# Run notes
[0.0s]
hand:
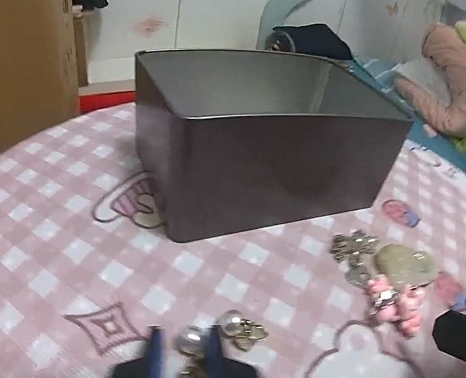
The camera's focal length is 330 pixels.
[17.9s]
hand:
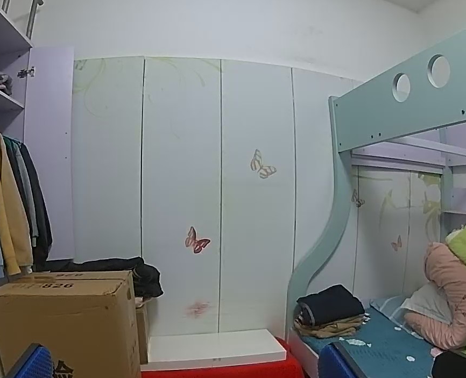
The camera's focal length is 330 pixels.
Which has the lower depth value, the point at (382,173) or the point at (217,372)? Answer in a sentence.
The point at (217,372) is nearer.
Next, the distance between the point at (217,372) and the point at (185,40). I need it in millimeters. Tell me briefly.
Approximately 1719 millimetres.
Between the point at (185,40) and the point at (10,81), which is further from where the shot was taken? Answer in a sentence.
I'd go with the point at (185,40).
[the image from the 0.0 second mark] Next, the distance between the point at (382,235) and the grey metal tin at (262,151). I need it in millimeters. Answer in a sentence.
I get 107 millimetres.
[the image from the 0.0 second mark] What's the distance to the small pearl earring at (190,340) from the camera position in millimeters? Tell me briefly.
Maybe 124 millimetres.
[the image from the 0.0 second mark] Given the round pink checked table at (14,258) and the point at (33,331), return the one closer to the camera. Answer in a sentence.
It's the point at (33,331).
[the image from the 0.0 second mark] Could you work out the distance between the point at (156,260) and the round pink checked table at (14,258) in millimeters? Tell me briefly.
Somewhere around 74 millimetres.
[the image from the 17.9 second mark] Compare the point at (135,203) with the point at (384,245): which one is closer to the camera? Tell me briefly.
The point at (135,203), I think.
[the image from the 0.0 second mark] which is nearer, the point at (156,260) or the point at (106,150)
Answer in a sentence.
That's the point at (156,260).
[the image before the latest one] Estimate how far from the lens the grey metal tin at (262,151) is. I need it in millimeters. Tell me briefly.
146 millimetres, roughly.
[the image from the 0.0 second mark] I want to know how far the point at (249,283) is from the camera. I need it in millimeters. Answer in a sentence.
The depth is 152 millimetres.
